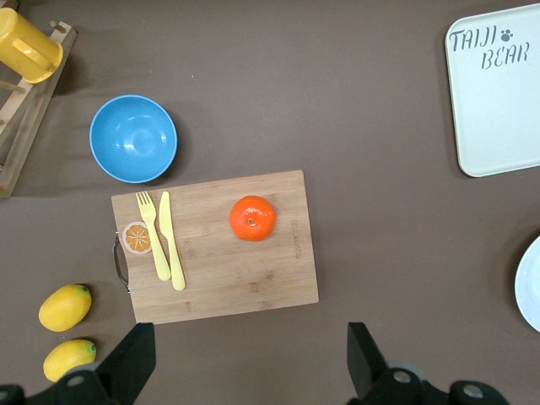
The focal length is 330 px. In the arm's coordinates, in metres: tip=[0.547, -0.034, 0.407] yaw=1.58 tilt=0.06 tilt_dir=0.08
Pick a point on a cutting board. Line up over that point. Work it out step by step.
Cutting board: pixel (234, 276)
Where the gripper would land: (265, 212)
Error right in the picture ≈ -0.057 m
Error up in the picture ≈ -0.121 m
Picture right, in the arm's axes = (cos(yaw), sin(yaw)) = (cos(1.58), sin(1.58)) = (-0.009, 1.000)
Picture up, in the arm's axes = (-sin(yaw), cos(yaw)) = (-1.000, -0.009)
Move = error right · picture right + error up · picture up = -0.057 · (-0.009, 1.000) + (-0.121) · (-1.000, -0.009) = (0.122, -0.056) m
Goal = tip + move = (0.547, -0.034) + (0.122, -0.056) = (0.669, -0.090) m
Distance to move = √(0.122² + (-0.056)²) = 0.134 m
Lined up already (within 0.02 m)? 0.134 ≥ 0.02, so no
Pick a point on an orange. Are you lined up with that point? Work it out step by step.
Orange: pixel (251, 218)
Where the gripper would land: (265, 212)
Error right in the picture ≈ -0.021 m
Error up in the picture ≈ -0.009 m
Picture right, in the arm's axes = (cos(yaw), sin(yaw)) = (cos(1.58), sin(1.58)) = (-0.009, 1.000)
Picture up, in the arm's axes = (-sin(yaw), cos(yaw)) = (-1.000, -0.009)
Move = error right · picture right + error up · picture up = -0.021 · (-0.009, 1.000) + (-0.009) · (-1.000, -0.009) = (0.009, -0.021) m
Goal = tip + move = (0.547, -0.034) + (0.009, -0.021) = (0.556, -0.055) m
Distance to move = √(0.009² + (-0.021)²) = 0.023 m
Lined up (within 0.02 m)? 0.023 ≥ 0.02, so no
